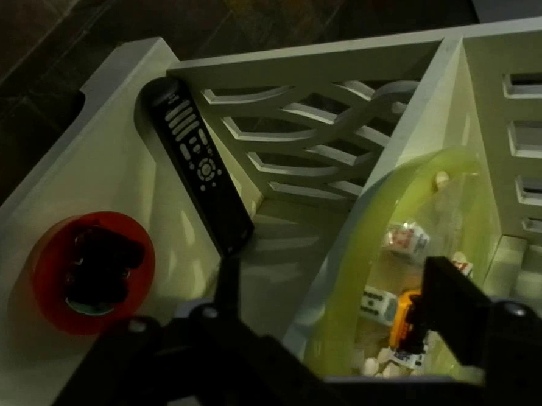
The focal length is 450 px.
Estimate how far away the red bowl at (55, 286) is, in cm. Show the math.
Physical size ≈ 11.4 cm
Edge pixels: (34, 301), (150, 240)
Apparent size = sqrt((150 - 34)^2 + (301 - 240)^2) = 131 px
Depth = focal length * physical size / apparent size = 450 * 11.4 / 131 = 39.2 cm
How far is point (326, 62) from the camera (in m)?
0.347
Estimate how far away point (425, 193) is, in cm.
23.9
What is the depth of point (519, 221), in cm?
38.5
